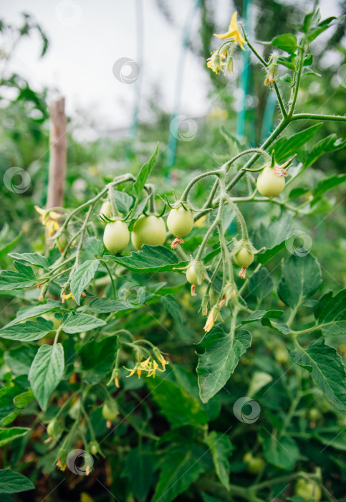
1. Find the distance between the unripe tomato fruit at [148, 231] and the camera. In mm, please. Leave out the unit.
410
2. From the camera, how far is the point at [344, 308]? In mm, please. Leave out the unit.
430
3. What depth does the camera see the serrated green leaf at [219, 359] at? In mm, please. Leave out the unit.
365
4. Tell me the distance between the point at [271, 237] and the yellow tomato flower at [233, 32]. In mm, please. Leave out the unit.
219
5. Camera distance of the yellow tomato flower at [233, 32]? In mm, please. Leave out the unit.
348
6. Tell me the distance from the camera to the point at [328, 310]. In mm, please. Leave out the unit.
437
